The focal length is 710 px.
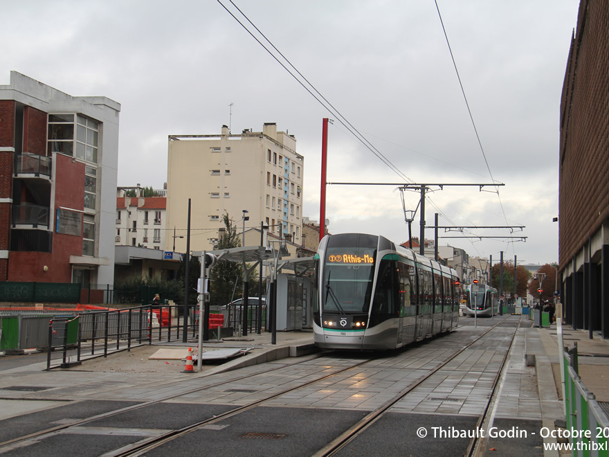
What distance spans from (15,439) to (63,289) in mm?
33818

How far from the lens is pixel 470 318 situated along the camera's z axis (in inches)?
2728

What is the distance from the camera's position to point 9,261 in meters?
38.5

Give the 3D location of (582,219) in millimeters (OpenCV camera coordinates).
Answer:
(11944, -372, 30780)

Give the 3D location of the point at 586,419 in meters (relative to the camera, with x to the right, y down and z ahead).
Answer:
(2.00, 1.36, 5.09)

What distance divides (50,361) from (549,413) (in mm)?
11297

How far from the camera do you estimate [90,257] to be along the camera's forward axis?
43.3 metres

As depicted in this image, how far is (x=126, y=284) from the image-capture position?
49.5 metres

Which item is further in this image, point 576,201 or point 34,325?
point 576,201

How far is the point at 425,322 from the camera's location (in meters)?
25.1

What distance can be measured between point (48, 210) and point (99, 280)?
665 centimetres

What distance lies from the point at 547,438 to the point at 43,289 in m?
35.4

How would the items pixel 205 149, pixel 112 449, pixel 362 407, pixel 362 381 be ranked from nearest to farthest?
pixel 112 449 < pixel 362 407 < pixel 362 381 < pixel 205 149

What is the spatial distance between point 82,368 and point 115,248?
35311 millimetres

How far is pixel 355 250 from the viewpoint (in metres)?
19.3

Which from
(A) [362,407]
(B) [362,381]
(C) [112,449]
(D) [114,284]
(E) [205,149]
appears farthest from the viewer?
(E) [205,149]

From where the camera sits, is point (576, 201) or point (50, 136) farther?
point (50, 136)

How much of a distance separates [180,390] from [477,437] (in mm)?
5934

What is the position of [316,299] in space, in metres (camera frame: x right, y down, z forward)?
(0.33, 1.92, 19.18)

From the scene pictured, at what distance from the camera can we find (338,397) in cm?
1171

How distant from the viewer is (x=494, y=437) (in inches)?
331

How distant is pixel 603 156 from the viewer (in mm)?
22236
